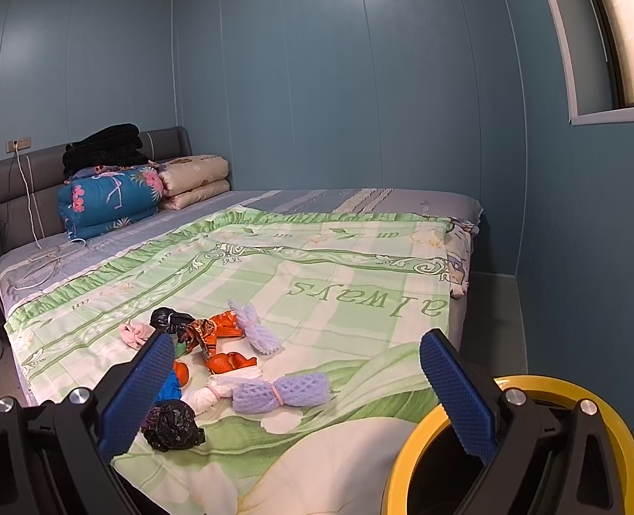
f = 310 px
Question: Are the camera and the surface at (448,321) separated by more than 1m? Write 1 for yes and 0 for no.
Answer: 0

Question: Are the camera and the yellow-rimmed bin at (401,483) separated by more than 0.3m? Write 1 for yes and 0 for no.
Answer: 0

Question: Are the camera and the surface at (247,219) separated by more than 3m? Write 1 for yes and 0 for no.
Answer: 0

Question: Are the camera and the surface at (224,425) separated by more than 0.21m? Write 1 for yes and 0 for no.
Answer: 1

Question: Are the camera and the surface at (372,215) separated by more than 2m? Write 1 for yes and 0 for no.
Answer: 0

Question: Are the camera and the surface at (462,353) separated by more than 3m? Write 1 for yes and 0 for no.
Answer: 0

